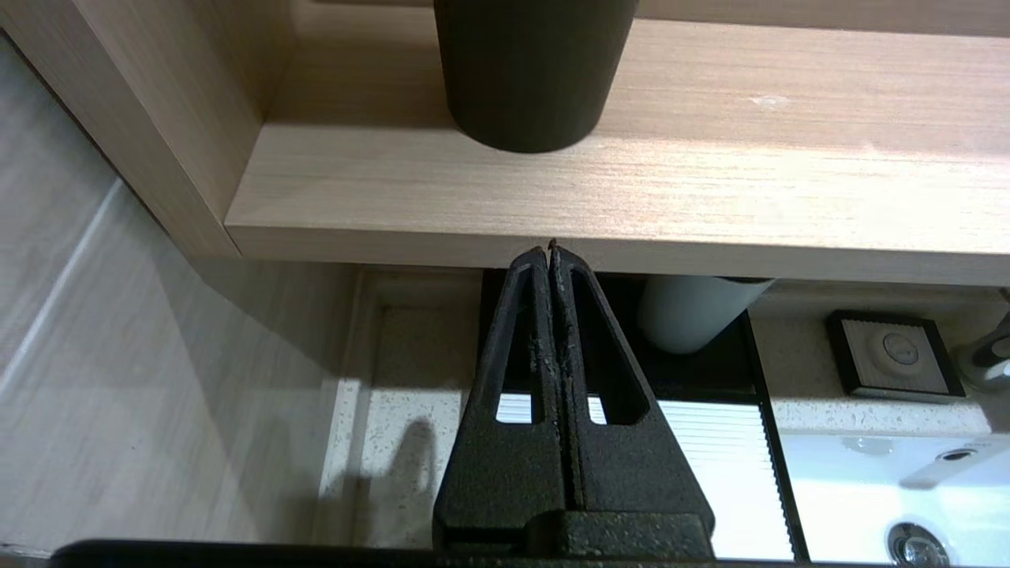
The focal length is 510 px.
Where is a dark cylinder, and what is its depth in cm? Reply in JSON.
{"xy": [531, 50], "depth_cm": 15.6}
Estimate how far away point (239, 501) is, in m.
0.228
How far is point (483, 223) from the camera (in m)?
0.172
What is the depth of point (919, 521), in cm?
53.8
